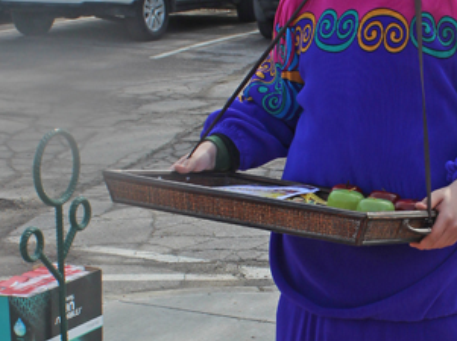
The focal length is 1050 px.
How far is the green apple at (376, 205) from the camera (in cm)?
215.8
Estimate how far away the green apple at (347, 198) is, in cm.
218.9
